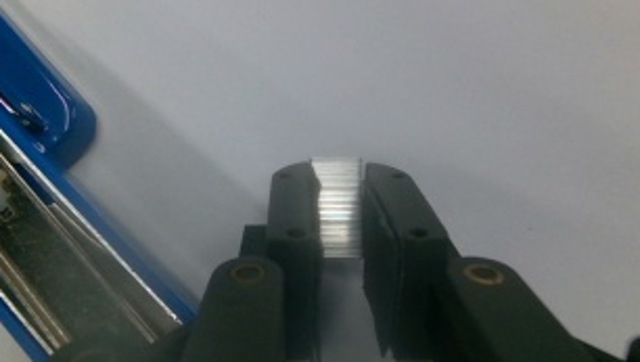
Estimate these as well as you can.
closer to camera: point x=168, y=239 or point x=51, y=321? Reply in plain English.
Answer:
Pretty sure it's point x=51, y=321.
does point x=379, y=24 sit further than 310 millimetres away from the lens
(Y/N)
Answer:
N
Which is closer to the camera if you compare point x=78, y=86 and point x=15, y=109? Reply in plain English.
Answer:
I'd say point x=15, y=109.
